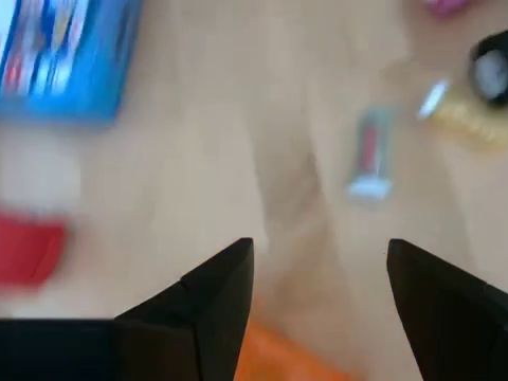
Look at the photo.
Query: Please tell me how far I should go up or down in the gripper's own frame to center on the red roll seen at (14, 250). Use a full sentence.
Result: The up/down offset of the red roll seen at (14, 250) from the tool axis, in the gripper's own frame, is 6.4 cm down.
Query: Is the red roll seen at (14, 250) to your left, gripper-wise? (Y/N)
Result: Y.
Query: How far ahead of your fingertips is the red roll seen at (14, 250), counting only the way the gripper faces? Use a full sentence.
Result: The approach depth from the fingertips to the red roll seen at (14, 250) is about 11.6 cm.
